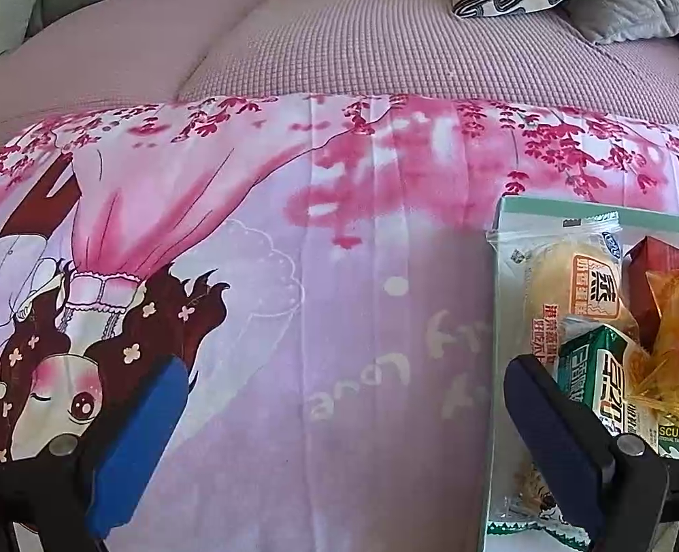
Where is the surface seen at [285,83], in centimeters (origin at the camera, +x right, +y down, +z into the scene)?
(-5.7, -19.9, 40.0)

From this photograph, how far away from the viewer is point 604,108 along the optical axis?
0.329 m

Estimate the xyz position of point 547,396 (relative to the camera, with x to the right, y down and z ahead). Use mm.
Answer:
(49, 29, 88)

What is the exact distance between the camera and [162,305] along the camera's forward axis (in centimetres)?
25.0

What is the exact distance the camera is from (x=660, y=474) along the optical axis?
56mm

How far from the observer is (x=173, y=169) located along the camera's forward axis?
0.322 m

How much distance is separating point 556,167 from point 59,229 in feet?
1.309

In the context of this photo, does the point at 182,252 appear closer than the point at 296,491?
No

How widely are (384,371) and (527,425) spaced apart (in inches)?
4.76

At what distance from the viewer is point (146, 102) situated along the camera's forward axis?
1.489ft

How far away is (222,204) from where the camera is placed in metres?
0.295

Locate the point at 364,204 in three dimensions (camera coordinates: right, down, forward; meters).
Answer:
(0.017, -0.048, 0.281)

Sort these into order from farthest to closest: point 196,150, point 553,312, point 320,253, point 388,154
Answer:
1. point 196,150
2. point 388,154
3. point 320,253
4. point 553,312

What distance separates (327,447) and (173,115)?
0.345 metres

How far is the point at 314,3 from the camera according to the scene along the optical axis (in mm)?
514

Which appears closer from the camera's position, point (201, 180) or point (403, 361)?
point (403, 361)

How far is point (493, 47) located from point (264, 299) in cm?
36.0

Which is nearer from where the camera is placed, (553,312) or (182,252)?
(553,312)

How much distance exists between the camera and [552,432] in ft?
0.269

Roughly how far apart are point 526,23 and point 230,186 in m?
0.397

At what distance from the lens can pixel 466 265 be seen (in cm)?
24.6

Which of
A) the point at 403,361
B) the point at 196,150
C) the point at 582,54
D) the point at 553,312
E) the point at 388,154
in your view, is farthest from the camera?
the point at 582,54

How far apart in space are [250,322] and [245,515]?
109 mm
